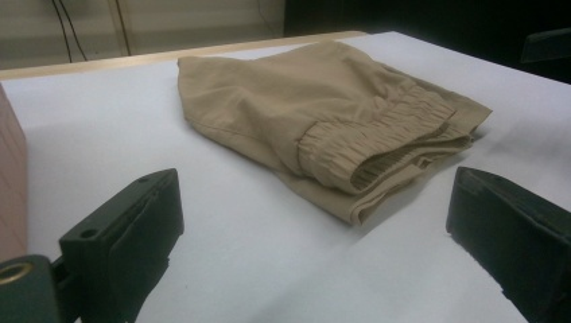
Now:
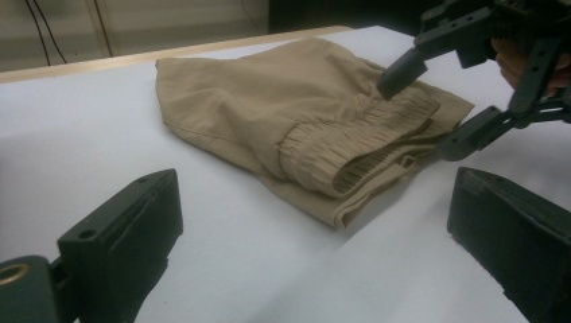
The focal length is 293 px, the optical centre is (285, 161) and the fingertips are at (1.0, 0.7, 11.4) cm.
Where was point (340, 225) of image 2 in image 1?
[356, 222]
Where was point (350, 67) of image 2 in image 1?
[367, 71]
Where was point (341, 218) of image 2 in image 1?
[357, 215]
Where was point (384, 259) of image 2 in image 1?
[399, 256]
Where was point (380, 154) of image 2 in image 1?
[396, 154]
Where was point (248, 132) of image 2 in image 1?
[267, 128]
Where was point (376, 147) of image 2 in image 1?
[393, 147]
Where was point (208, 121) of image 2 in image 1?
[228, 118]
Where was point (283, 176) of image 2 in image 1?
[301, 173]
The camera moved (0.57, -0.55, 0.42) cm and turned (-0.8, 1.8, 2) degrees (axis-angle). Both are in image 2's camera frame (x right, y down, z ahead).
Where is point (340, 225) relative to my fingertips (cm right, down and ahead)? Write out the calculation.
In image 1: (356, 222)
Lens distortion: small
With the camera's turn undone = (356, 222) rotated by (0.8, -1.8, -2) degrees = (348, 215)
Shift in y = 215 - 225 = -10 px
Pixels from centre = 215 - 161 = 54 px
Depth = (focal length · move down - pixels from centre · move ahead) / shift = (293 · (-0.55) - 54 · 0.42) / (-10) = (-161.15 - 22.68) / (-10) = -183.83 / (-10) = 18.4 cm
Right of the camera = (x - centre x) · depth / focal length = (340 - 285) · 18.4 / 293 = 3.5 cm
Down from the camera = (y - centre y) · depth / focal length = (225 - 161) · 18.4 / 293 = 4.0 cm
From the fingertips = (right, down, depth) - fingertips = (3.5, 4.0, 18.4) - (1.0, 0.7, 11.4) = (2.5, 3.3, 7.0) cm
If I closed now, would that point be between the fingertips? no
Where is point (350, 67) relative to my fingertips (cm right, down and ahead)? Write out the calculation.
In image 1: (367, 71)
Lens distortion: small
With the camera's turn undone = (367, 71) rotated by (0.8, -1.8, -2) degrees = (354, 65)
Shift in x = 354 - 350 = 4 px, too small to triangulate
Depth ≈ 29.6 cm
Right of the camera = (x - centre x) · depth / focal length = (350 - 285) · 29.6 / 293 = 6.6 cm
Down from the camera = (y - centre y) · depth / focal length = (67 - 161) · 29.6 / 293 = -9.5 cm
From the fingertips = (right, down, depth) - fingertips = (6.6, -9.5, 29.6) - (1.0, 0.7, 11.4) = (5.6, -10.2, 18.2) cm
If I closed now, would that point be between the fingertips? no
